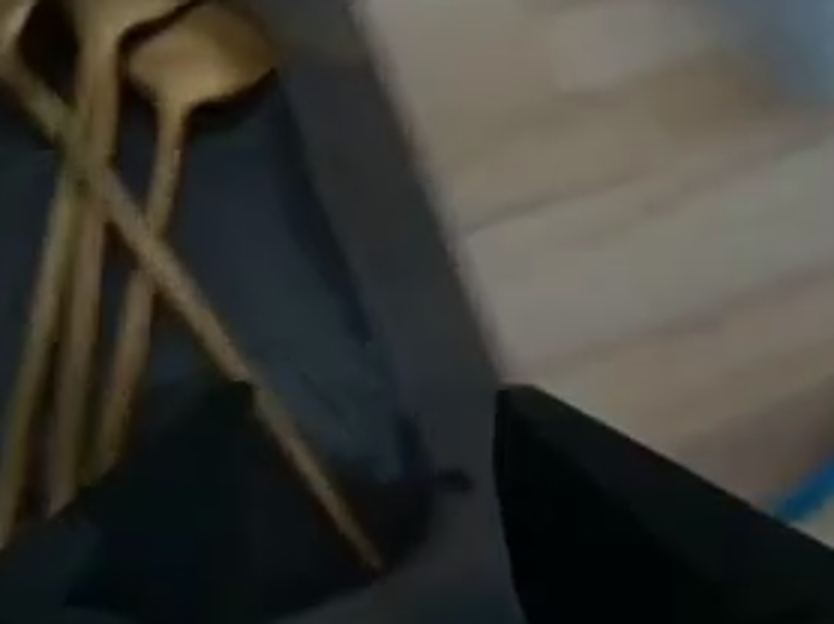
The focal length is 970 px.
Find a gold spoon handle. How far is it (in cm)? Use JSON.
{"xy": [43, 106], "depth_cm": 21.5}
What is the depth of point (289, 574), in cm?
22.0
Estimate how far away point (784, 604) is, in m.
0.060
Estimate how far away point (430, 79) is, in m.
0.244
